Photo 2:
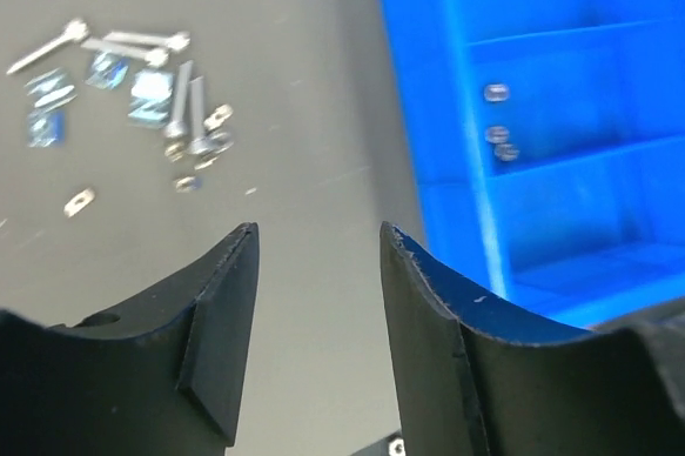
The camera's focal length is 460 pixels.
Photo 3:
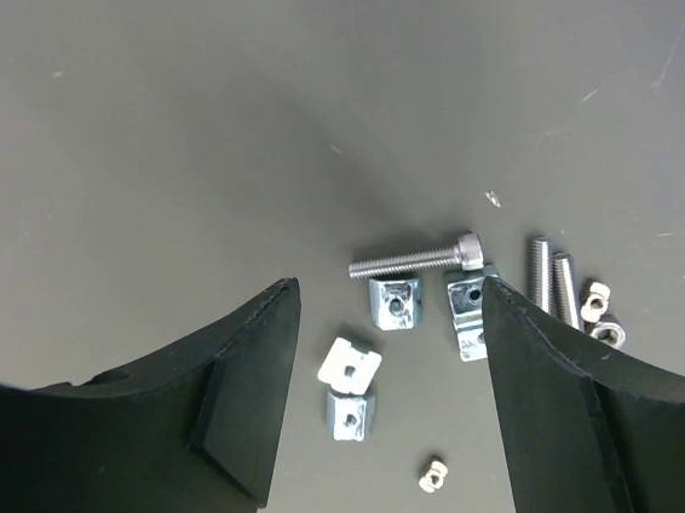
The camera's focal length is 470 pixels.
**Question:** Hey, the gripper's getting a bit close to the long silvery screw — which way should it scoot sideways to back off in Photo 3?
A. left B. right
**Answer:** A

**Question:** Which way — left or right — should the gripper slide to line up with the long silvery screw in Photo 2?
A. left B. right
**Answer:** A

